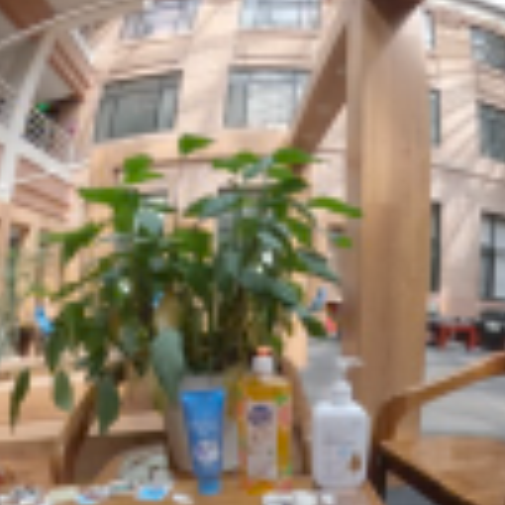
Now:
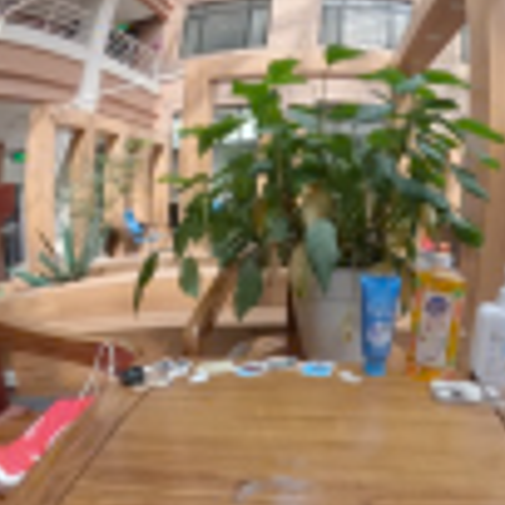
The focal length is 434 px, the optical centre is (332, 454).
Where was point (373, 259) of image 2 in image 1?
[229, 362]
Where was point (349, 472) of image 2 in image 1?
out of view
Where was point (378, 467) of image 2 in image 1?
out of view
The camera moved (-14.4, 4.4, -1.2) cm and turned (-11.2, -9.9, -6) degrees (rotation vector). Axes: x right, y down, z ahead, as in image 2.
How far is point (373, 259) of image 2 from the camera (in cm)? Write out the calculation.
Same point in image 1: (229, 362)
Lens distortion: too large to triangulate
Estimated depth: about 103.1 cm
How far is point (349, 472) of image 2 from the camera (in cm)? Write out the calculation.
Same point in image 1: out of view, so can't triangulate
Estimated depth: about 46.1 cm
